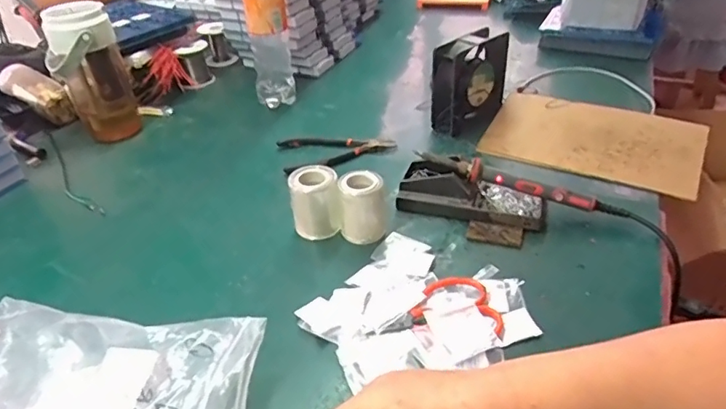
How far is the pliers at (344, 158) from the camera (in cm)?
73.5
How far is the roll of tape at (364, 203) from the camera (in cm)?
57.1
